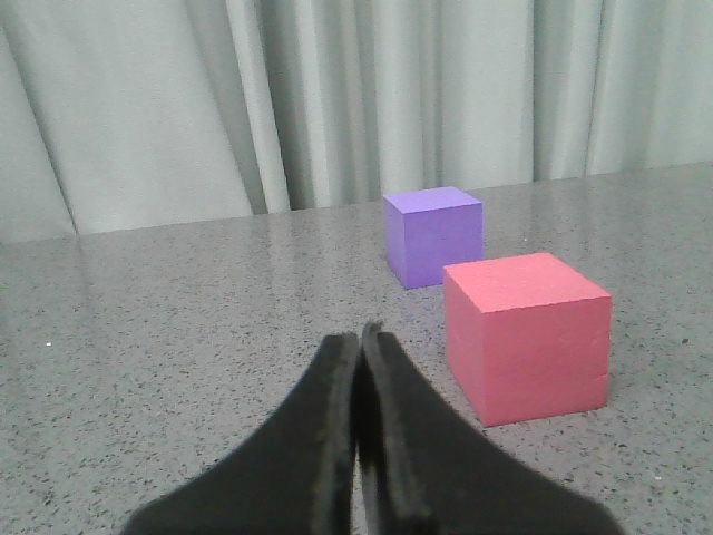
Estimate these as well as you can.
Q1. If the photo is revealed on screen with a downward wipe, which of the purple cube near (435, 225) or the pink-red cube near (528, 320) shows up first?
A1. the purple cube

Q2. If the camera fired its flash, would the purple cube near (435, 225) catch less of that light than the pink-red cube near (528, 320)?
A2. yes

